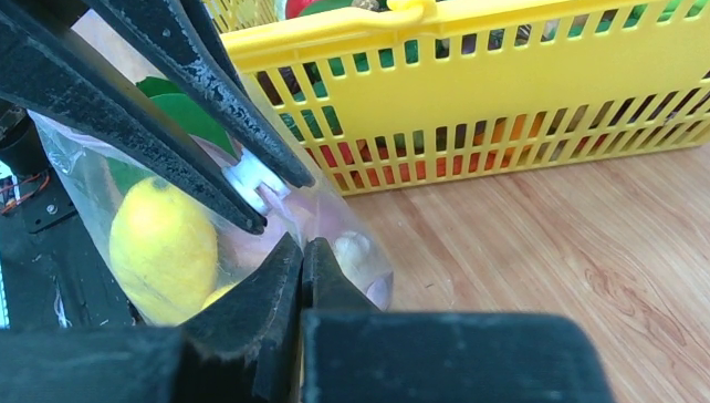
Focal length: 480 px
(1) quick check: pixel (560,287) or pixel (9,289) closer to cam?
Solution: pixel (560,287)
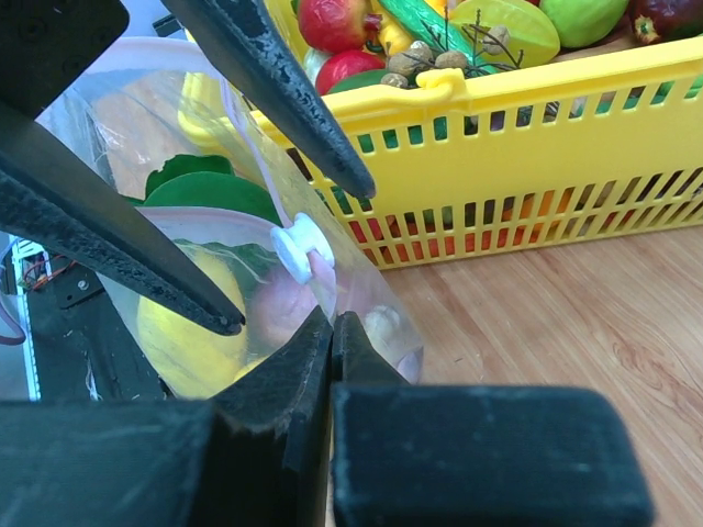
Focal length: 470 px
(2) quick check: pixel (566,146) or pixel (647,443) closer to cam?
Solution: pixel (566,146)
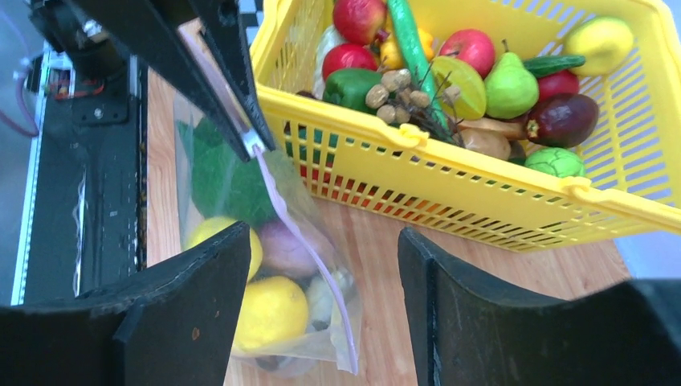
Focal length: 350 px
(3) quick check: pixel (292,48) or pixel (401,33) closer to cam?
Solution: pixel (292,48)
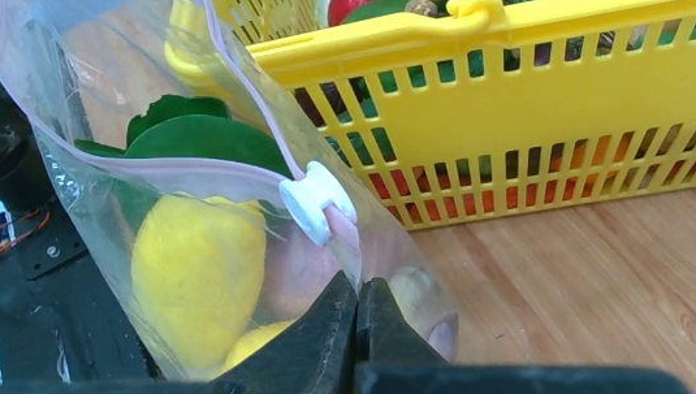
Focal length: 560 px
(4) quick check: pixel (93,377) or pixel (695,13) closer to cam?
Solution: pixel (695,13)
